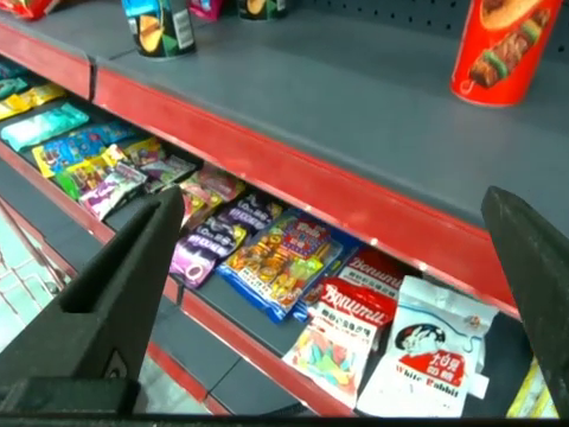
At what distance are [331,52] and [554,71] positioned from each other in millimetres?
231

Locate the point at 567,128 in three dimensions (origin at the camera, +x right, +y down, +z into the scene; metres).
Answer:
(0.231, -0.069, 0.312)

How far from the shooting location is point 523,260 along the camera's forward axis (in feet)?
0.341

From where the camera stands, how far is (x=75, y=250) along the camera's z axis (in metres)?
1.293

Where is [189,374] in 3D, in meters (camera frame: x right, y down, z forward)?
(-0.244, 0.415, 1.025)

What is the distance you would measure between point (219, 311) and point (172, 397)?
1.828 ft

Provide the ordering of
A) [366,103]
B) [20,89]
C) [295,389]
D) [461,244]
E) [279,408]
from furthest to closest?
[20,89] → [279,408] → [295,389] → [366,103] → [461,244]

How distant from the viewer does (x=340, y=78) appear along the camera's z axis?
0.390 m

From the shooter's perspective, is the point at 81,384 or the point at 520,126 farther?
the point at 520,126

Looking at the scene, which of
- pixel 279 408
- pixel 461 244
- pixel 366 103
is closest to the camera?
pixel 461 244

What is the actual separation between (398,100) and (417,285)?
0.364 m

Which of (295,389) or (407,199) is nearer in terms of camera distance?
(407,199)

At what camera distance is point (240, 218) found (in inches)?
32.82

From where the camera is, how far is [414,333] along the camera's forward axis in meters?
0.577

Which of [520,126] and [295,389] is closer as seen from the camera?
[520,126]

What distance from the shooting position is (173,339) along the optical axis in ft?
3.601

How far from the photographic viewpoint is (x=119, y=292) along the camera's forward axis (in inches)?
3.42

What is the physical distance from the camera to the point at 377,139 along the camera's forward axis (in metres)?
0.303

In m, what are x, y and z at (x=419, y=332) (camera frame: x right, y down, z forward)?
(0.201, 0.178, 0.578)

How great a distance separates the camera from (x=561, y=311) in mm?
86

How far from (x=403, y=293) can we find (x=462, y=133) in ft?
1.219

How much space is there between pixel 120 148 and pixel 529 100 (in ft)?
3.138

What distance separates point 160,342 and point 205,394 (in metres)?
0.200
